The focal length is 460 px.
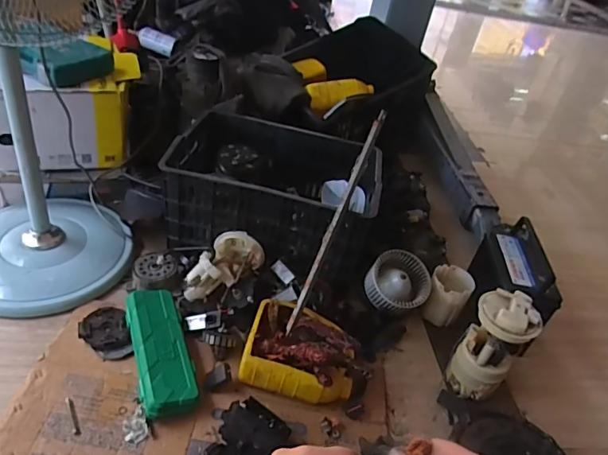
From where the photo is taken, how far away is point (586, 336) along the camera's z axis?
3.989 feet

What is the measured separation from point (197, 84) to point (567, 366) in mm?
1247

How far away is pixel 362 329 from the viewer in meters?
1.09

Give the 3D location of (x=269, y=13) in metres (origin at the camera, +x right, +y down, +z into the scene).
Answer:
(-0.144, -0.891, 1.932)

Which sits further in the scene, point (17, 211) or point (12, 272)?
point (17, 211)

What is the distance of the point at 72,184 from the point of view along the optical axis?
4.208ft

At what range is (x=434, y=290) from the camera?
1146mm

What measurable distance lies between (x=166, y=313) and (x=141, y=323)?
0.06m

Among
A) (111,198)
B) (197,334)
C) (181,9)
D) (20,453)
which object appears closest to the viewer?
(20,453)

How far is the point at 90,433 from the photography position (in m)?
0.83

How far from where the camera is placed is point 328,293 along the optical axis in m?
1.09

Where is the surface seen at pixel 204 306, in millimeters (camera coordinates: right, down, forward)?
(-227, 180, 1055)

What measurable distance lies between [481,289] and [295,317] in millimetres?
514

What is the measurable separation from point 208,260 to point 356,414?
44.6cm

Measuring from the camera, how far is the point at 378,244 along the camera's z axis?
1.19 m

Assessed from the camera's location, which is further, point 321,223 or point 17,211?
point 17,211

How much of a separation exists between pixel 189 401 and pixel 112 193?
0.71 m

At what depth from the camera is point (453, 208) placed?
1607 mm

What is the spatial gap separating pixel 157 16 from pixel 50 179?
762mm

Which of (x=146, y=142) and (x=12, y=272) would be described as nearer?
(x=12, y=272)

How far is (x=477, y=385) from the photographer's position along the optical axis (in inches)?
38.96

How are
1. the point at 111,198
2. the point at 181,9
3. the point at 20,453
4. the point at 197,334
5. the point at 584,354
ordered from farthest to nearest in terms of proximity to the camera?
the point at 181,9 > the point at 111,198 > the point at 584,354 > the point at 197,334 > the point at 20,453

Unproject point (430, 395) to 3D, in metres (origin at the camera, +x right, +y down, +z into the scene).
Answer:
(0.272, 0.360, 0.995)
